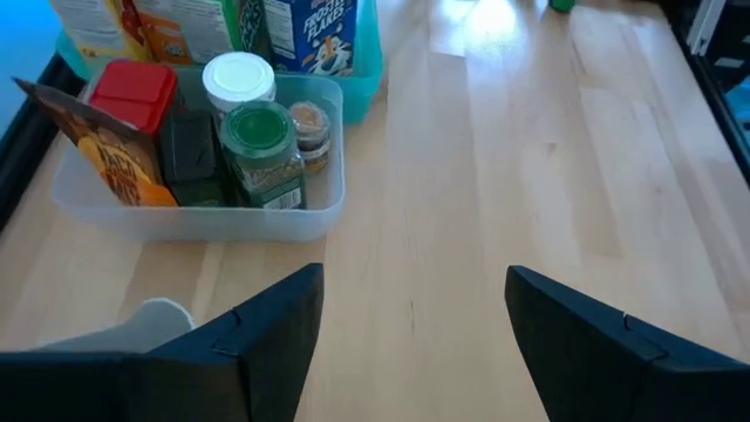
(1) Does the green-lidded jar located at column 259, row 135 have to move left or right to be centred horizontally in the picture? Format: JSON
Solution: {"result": "right"}
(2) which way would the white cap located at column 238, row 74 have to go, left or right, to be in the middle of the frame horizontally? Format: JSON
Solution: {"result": "right"}
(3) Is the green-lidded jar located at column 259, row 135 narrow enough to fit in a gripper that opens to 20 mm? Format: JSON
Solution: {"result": false}
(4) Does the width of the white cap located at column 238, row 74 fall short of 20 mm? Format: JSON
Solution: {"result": false}
